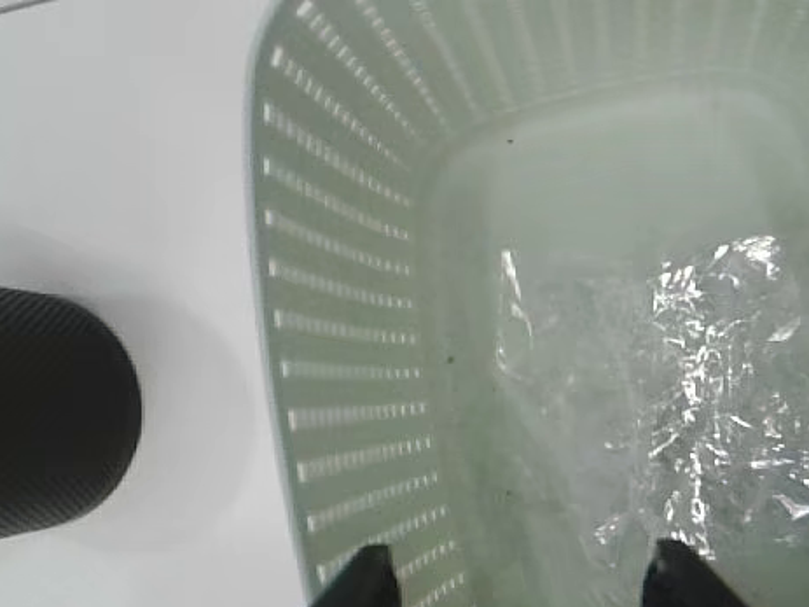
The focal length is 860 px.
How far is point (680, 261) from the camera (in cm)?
25.3
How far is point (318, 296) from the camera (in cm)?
20.5
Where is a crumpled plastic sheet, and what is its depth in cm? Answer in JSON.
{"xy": [731, 411], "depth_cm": 25.0}
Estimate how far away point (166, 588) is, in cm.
28.3
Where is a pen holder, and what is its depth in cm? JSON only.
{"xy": [32, 411], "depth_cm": 23.1}
